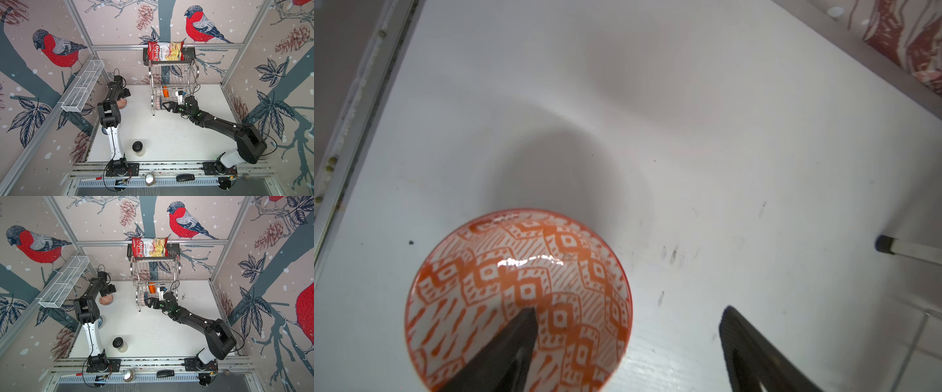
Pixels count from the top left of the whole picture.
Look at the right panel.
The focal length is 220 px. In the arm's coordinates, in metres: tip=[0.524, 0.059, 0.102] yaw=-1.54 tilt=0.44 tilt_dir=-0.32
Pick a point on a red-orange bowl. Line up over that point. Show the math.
Red-orange bowl: at (476, 282)
Going straight down, the gripper lands at: (616, 284)
Gap right in the picture: about -0.077 m
Gap up in the picture: about 0.001 m
Picture right, in the arm's axes = (cos(yaw), sin(yaw)) = (cos(-1.54), sin(-1.54)) = (0.031, -1.000)
Picture up, in the arm's axes = (-sin(yaw), cos(yaw)) = (1.000, 0.031)
Move = gap right * picture right + gap up * picture up = -0.077 * (0.031, -1.000) + 0.001 * (1.000, 0.031) = (-0.001, 0.077) m
Target = tip + move = (0.524, 0.059) + (-0.001, 0.077) = (0.523, 0.136) m
Length of the move = sqrt((-0.001)^2 + 0.077^2) = 0.077 m
Lined up before the move (within 0.02 m)? 0.077 >= 0.02, so no
